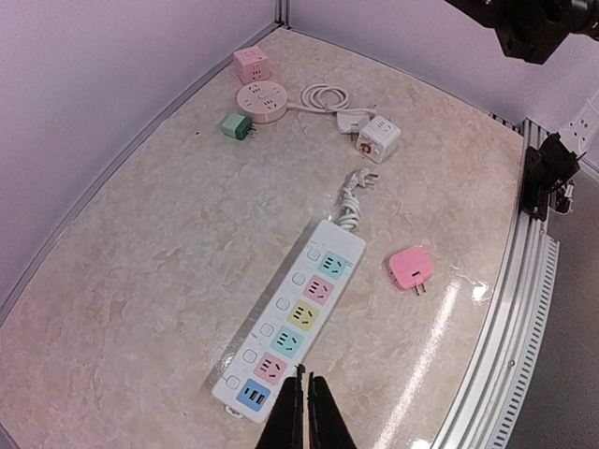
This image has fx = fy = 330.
From where the picture was taken, the plug located at (x=410, y=268) is about 48.5 cm away.
From where the picture was taken, the strip located at (x=290, y=326) is about 42.4 cm away.
From where the picture was taken, the pink cube located at (x=253, y=65) is about 63.9 cm away.
From where the picture was taken, the spot at (x=165, y=35) is about 53.6 cm away.
From where the picture was taken, the spot at (x=314, y=76) is about 70.2 cm away.
From where the picture was taken, the spot at (x=356, y=402) is about 40.7 cm away.
Straight-line distance, the spot at (x=314, y=76) to the strip located at (x=290, y=326): 55.1 cm.
In camera coordinates, the spot at (x=67, y=339) has a depth of 41.8 cm.
